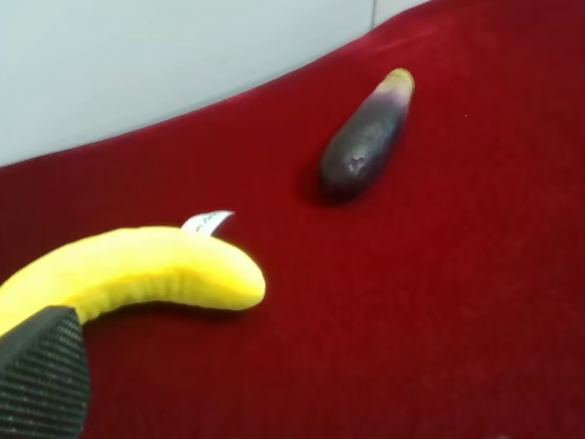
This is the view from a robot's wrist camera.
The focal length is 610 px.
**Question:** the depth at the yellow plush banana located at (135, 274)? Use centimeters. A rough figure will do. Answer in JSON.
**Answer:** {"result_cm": 37}

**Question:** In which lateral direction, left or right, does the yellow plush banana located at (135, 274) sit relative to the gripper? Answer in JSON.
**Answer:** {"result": "left"}

